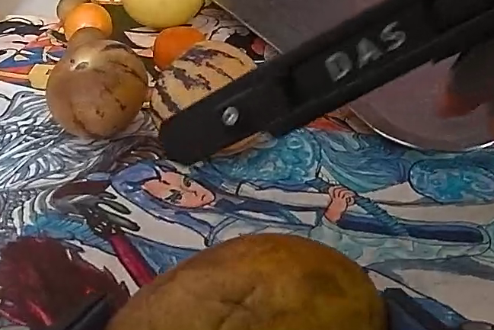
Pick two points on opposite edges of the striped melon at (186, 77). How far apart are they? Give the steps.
Actual size ≈ 4.5 cm
Edge pixels: (150, 99), (237, 49)
Size in the image = √((237 − 150)² + (99 − 49)²) = 100 px
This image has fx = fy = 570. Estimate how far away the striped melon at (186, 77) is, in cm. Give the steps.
Depth = focal length × actual size ÷ size in the image = 570 × 4.5 ÷ 100 = 25.6 cm
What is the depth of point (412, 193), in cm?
23.8
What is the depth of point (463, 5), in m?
0.14
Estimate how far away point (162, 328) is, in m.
0.12
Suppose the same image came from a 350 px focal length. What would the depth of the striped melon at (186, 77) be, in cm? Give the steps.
Depth = focal length × actual size ÷ size in the image = 350 × 4.5 ÷ 100 = 15.8 cm
